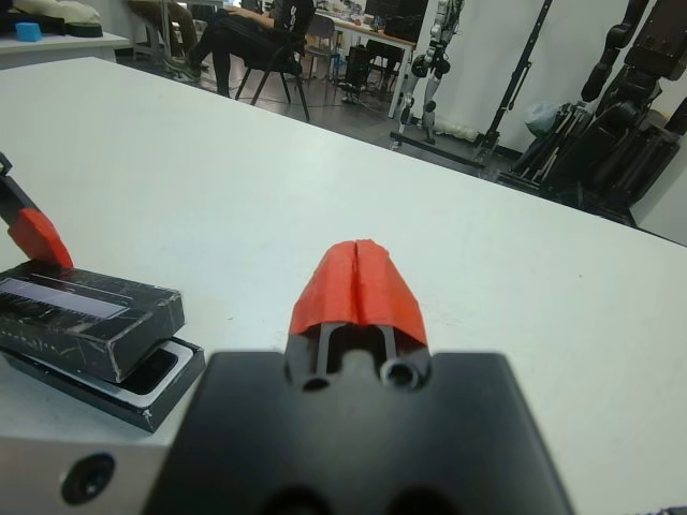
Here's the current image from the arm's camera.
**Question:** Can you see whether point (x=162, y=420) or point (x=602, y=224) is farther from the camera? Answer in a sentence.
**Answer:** It would be point (x=602, y=224).

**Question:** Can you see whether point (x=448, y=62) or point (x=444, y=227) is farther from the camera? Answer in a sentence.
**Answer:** It would be point (x=448, y=62).

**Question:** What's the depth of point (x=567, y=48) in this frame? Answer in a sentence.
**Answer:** Point (x=567, y=48) sits about 2.53 m away.

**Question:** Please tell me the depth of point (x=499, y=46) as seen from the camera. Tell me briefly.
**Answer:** Somewhere near 2.70 m.

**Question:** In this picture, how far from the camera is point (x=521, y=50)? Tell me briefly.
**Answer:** Depth: 2.65 m.

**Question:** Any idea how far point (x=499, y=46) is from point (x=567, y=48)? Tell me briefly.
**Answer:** About 0.52 m, straight-line.

